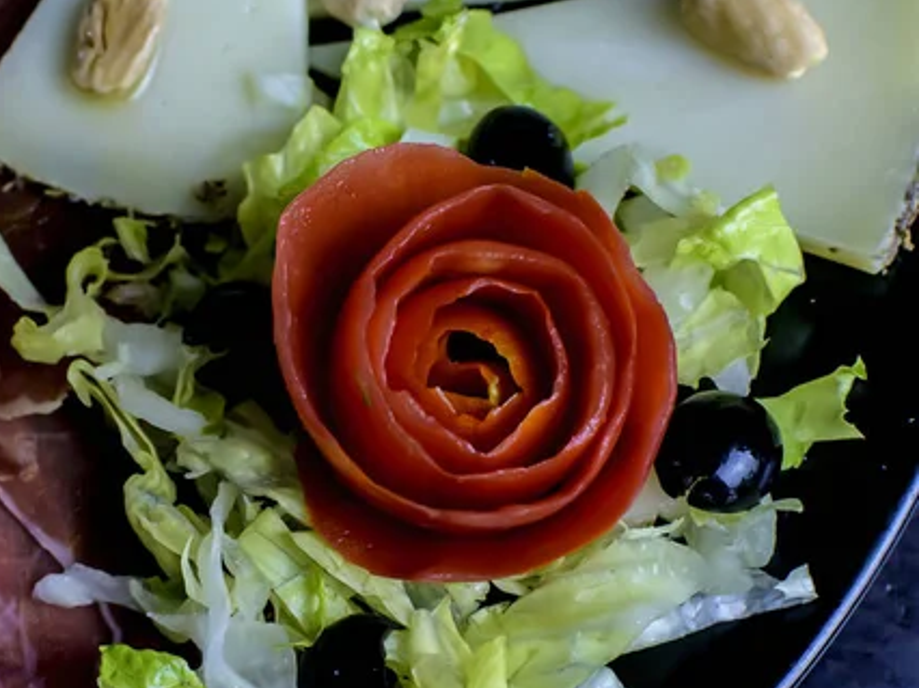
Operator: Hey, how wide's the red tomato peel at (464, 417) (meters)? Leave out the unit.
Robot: 0.06
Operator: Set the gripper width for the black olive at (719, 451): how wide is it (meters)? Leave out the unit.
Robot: 0.02
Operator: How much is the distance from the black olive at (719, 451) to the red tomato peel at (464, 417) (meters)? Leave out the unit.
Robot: 0.04
